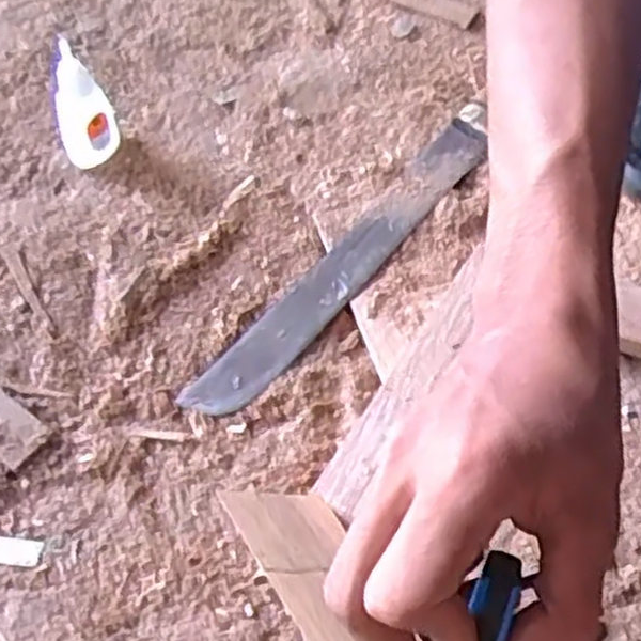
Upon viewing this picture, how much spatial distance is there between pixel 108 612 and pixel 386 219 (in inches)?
9.68

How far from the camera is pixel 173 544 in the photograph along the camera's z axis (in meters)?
0.365

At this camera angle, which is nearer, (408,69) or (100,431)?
(100,431)

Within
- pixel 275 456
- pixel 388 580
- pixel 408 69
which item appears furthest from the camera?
pixel 408 69

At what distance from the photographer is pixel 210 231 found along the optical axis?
467 mm

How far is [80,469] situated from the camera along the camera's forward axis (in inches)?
15.37

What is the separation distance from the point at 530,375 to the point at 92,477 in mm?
224

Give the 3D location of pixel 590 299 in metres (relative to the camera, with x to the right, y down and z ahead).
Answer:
(0.095, -0.007, 0.277)

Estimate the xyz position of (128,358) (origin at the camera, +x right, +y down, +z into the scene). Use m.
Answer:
(-0.098, 0.019, 0.424)

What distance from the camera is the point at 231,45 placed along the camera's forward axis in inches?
22.06

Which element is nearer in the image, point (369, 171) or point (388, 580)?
point (388, 580)

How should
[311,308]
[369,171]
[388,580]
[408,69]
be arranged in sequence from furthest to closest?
1. [408,69]
2. [369,171]
3. [311,308]
4. [388,580]

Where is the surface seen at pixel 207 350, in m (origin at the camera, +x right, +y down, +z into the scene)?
(-0.058, 0.016, 0.427)

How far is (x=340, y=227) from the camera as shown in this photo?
460 mm

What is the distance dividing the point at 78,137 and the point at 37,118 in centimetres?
6.1

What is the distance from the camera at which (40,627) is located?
1.149 feet

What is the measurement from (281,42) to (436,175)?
170 millimetres

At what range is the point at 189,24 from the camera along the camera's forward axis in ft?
1.884

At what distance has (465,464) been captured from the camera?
23.1cm

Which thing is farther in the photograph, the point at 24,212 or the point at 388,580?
the point at 24,212

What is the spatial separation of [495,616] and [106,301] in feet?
0.903

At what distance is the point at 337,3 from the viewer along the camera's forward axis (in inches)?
22.58

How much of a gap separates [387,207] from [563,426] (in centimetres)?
23.8
